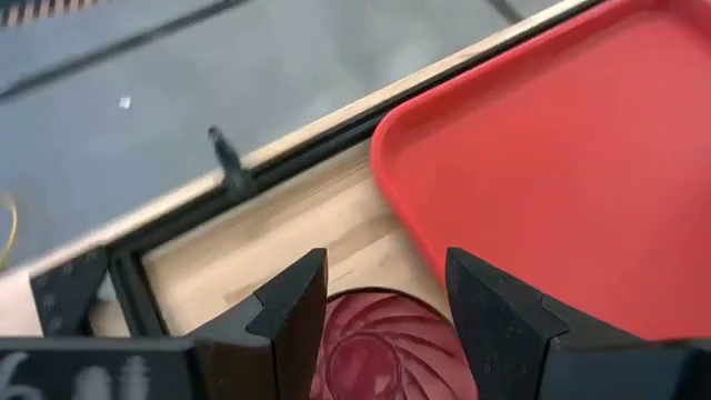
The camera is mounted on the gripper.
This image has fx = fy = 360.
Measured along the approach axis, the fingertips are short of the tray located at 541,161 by 26.0 centimetres.
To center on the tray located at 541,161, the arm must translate right.
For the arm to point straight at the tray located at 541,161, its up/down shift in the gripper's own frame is 2.9 centimetres down.
